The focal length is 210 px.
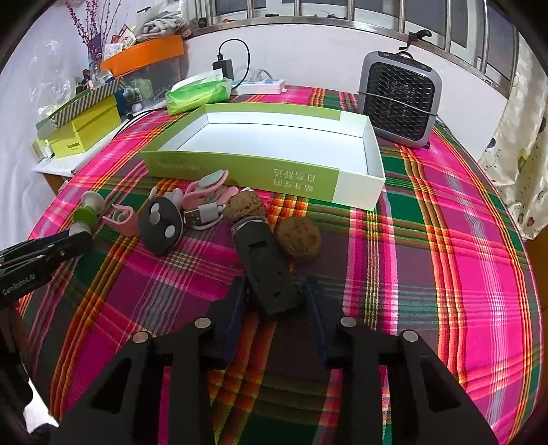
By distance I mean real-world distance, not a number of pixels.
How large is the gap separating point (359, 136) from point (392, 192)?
0.363 feet

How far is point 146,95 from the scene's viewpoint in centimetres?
44.4

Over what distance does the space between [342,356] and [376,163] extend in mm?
167

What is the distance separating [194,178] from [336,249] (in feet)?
0.48

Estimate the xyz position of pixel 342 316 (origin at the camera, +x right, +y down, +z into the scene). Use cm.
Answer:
(3.0, 3.8, 8.2)

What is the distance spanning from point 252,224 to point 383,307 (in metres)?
0.10

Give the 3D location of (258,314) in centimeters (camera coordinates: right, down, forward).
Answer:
(-0.9, 5.0, 11.8)

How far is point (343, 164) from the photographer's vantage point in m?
0.21

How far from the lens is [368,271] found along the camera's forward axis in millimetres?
133

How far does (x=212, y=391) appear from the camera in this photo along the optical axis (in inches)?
3.43

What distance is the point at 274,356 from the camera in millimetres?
101

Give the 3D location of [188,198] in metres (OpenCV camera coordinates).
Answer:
(-0.067, -0.025, 0.157)

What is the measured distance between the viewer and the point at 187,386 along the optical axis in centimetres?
4.6

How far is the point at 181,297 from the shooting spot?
0.12m

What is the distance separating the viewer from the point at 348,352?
6.4cm

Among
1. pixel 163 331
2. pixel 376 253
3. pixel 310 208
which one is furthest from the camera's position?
pixel 310 208

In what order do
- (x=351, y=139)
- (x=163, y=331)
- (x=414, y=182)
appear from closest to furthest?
1. (x=163, y=331)
2. (x=414, y=182)
3. (x=351, y=139)

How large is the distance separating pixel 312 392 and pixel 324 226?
0.12 m

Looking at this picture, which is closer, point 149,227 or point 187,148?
point 149,227

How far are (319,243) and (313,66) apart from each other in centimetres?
55.2

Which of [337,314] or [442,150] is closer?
[337,314]

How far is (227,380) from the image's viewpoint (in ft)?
0.30

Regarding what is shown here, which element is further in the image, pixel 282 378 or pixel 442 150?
pixel 442 150
